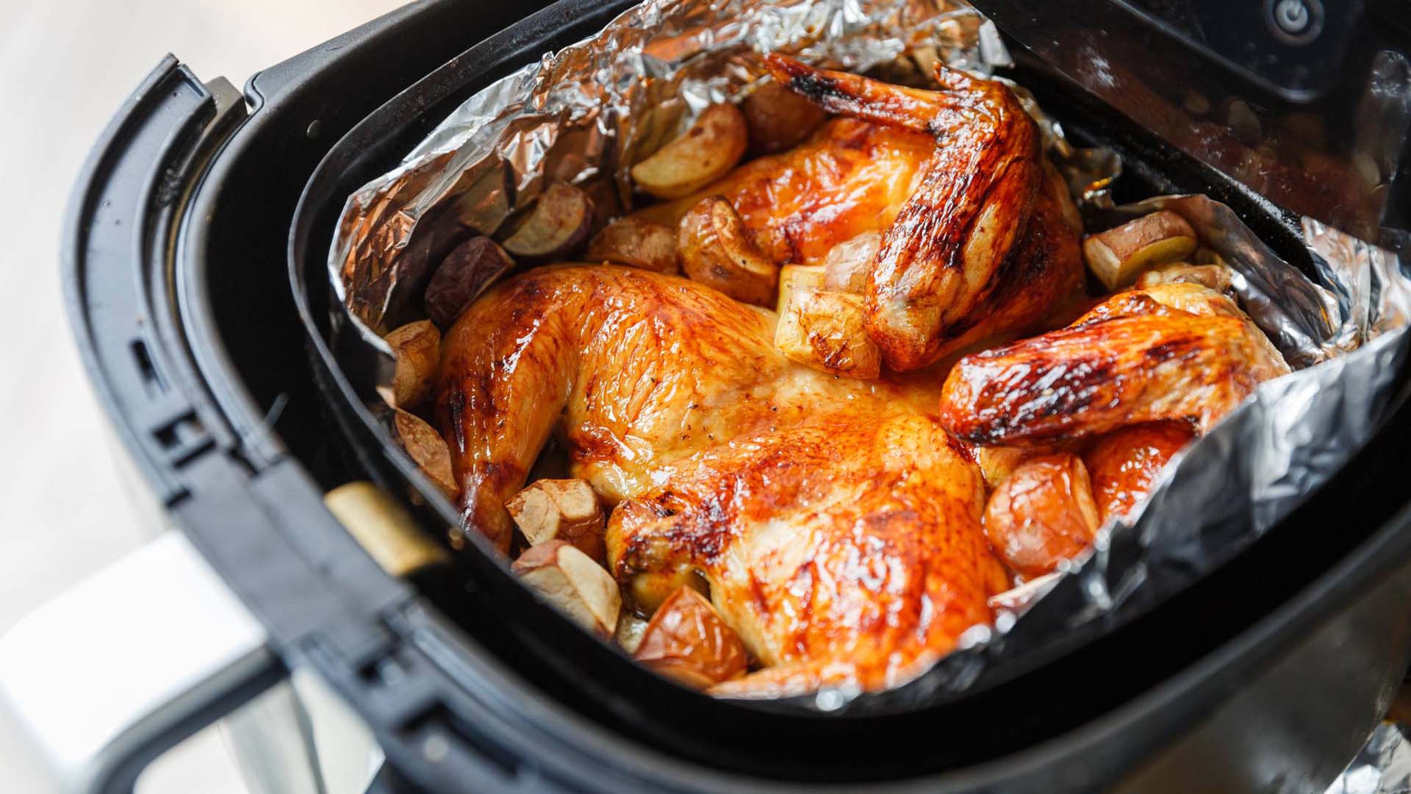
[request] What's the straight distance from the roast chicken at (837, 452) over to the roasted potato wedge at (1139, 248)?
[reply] 11.5 centimeters
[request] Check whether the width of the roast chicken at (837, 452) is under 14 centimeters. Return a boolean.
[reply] False
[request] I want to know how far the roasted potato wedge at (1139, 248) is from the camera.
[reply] 48.0 centimeters
